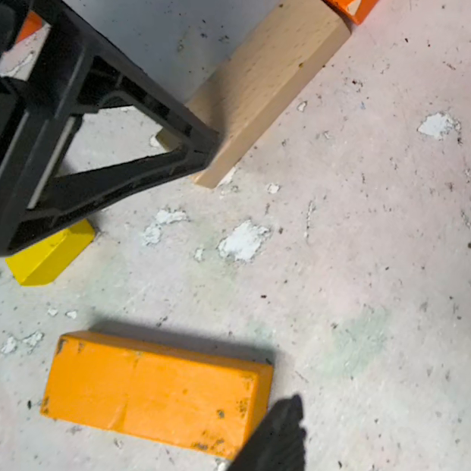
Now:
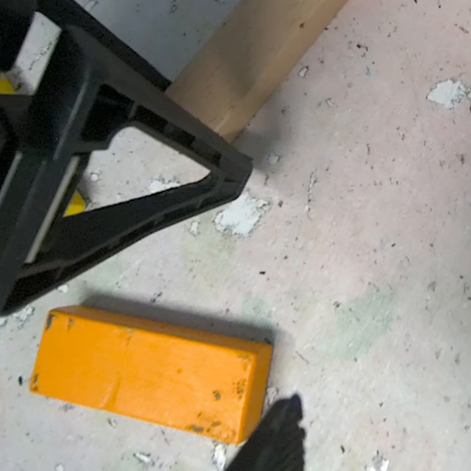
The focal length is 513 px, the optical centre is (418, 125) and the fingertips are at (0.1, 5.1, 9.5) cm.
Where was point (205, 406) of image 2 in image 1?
[209, 425]
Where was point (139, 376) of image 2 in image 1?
[146, 397]
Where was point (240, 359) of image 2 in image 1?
[243, 378]
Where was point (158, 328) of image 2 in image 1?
[164, 350]
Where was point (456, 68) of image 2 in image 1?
[444, 102]
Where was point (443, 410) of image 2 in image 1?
[435, 425]
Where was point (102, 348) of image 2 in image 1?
[111, 371]
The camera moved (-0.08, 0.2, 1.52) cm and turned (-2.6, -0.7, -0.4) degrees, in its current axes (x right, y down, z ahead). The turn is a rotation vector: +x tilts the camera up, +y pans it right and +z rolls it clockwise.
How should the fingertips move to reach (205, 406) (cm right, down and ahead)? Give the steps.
Same point in image 1: (209, 425)
Lens distortion: small
Without the rotation = (209, 425) rotated by (2.6, 0.7, 0.4) degrees = (219, 392)
Shift in x = 219 - 205 = 14 px
Pixels from centre = 219 - 418 = -199 px
Depth = (focal length * move right - pixels from centre * move ahead) / shift = (513 * (-0.08) - (-199) * 1.52) / 14 = (-41.04 - (-302.48)) / 14 = 261.44 / 14 = 18.7 cm
Right of the camera ≈ -7.8 cm
Down from the camera ≈ 9.6 cm
Offset = (right, down, depth) - fingertips = (-7.8, 9.6, 18.7) - (0.1, 5.1, 9.5) = (-7.9, 4.5, 9.2) cm
Between the fingers? no
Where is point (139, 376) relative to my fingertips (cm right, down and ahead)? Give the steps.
Same point in image 1: (146, 397)
Lens distortion: small
Without the rotation = (146, 397) rotated by (2.6, 0.7, 0.4) degrees = (158, 364)
Shift in x = 158 - 139 = 19 px
Pixels from centre = 158 - 418 = -260 px
Depth = (focal length * move right - pixels from centre * move ahead) / shift = (513 * (-0.08) - (-260) * 1.52) / 19 = (-41.04 - (-395.2)) / 19 = 354.16 / 19 = 18.6 cm
Right of the camera ≈ -10.2 cm
Down from the camera ≈ 8.5 cm
Offset = (right, down, depth) - fingertips = (-10.2, 8.5, 18.6) - (0.1, 5.1, 9.5) = (-10.3, 3.4, 9.1) cm
Between the fingers? no
